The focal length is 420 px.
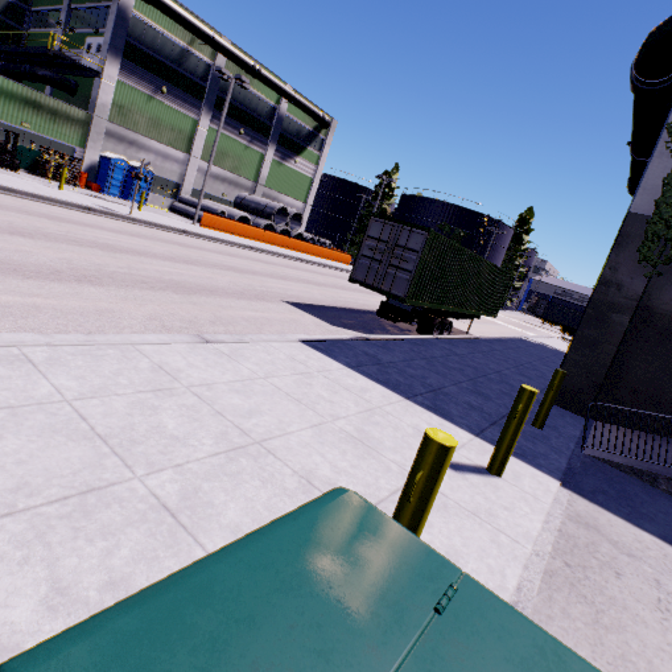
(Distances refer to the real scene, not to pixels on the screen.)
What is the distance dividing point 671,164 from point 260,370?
10.1 metres

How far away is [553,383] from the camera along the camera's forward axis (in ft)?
25.9

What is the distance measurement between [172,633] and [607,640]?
3.63 m

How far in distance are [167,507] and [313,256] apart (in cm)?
3630

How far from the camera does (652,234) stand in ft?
30.3

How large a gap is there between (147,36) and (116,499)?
37408 millimetres

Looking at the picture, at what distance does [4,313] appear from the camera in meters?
5.94

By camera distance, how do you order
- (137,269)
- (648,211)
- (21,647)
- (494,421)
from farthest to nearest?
(137,269) > (648,211) > (494,421) > (21,647)

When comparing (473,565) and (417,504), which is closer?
(417,504)

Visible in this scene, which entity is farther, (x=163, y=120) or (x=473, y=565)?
(x=163, y=120)

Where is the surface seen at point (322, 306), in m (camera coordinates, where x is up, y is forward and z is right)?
(1.08, 15.10, -0.46)

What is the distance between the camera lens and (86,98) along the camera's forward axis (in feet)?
98.7

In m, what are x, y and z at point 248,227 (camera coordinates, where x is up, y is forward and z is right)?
(8.37, 32.06, -6.64)

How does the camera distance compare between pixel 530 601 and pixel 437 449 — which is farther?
pixel 530 601

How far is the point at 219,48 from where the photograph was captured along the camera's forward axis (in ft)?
106

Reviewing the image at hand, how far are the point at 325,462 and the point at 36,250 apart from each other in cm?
926

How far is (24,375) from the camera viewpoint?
4.10 meters

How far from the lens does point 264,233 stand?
110 ft

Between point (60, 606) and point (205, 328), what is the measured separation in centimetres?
633

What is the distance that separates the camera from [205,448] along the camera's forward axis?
12.9 feet

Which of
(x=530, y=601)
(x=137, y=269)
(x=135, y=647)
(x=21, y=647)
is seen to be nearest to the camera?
(x=135, y=647)

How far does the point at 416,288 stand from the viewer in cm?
1329

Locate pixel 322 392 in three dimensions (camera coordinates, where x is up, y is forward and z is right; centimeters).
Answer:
(-81, 621, -18)
